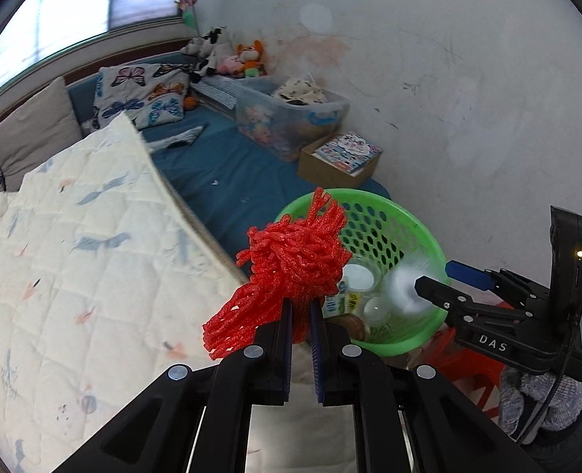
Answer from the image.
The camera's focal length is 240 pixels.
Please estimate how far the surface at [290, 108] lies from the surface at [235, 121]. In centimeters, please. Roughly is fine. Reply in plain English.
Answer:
The actual distance between the surface at [290, 108] and the surface at [235, 121] is close to 49 cm.
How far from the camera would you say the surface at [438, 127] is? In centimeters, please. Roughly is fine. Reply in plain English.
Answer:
The camera is separated from the surface at [438, 127] by 65 cm.
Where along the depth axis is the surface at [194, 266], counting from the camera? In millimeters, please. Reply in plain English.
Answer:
The z-distance from the camera to the surface at [194, 266] is 222 mm.
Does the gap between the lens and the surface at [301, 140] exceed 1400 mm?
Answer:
no
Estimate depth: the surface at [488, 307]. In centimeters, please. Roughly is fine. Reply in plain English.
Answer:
The depth of the surface at [488, 307] is 12 cm.
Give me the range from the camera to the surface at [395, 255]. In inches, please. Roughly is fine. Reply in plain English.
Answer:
The camera sees the surface at [395, 255] at a depth of 16 in.
